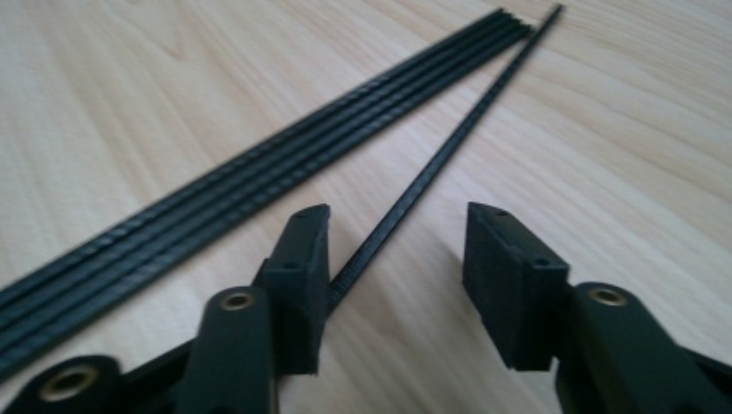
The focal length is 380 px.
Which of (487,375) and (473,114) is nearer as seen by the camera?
(487,375)

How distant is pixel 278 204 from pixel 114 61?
0.344ft

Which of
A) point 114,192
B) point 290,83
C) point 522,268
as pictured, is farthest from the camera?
point 290,83

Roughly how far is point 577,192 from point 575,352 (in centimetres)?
7.2

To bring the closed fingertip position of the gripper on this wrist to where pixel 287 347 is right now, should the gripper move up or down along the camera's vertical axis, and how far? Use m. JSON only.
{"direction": "down", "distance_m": 0.020}

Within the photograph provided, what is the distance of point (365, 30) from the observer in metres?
0.160

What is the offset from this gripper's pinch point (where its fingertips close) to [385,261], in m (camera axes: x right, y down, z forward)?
(-0.003, 0.010, 0.000)

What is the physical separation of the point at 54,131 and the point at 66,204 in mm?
36

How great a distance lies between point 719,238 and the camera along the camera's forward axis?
0.112m

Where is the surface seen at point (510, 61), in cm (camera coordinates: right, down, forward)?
(5.8, -5.8, 14.9)

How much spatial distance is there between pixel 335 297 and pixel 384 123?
0.063m

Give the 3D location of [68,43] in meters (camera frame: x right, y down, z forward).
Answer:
(-0.131, -0.072, 0.164)

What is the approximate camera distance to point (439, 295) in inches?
4.22

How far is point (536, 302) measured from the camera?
6.8 cm

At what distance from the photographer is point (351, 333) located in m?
0.103

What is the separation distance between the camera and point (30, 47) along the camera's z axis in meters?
0.164

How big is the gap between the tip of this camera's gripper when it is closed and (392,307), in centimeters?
2.3

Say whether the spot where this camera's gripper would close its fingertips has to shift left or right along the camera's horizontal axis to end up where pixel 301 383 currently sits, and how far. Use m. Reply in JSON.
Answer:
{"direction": "left", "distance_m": 0.026}

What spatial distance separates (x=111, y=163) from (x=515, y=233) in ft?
0.444

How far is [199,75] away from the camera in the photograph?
0.152 m

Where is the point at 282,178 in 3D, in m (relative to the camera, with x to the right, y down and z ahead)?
(-0.028, -0.009, 0.125)

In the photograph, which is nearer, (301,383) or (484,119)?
(301,383)

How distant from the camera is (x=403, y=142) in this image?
0.132 meters

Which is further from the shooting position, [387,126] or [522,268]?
[387,126]

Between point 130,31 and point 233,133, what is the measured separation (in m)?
0.082

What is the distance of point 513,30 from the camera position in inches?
6.08

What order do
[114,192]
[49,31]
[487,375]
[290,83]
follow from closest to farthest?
1. [487,375]
2. [114,192]
3. [290,83]
4. [49,31]
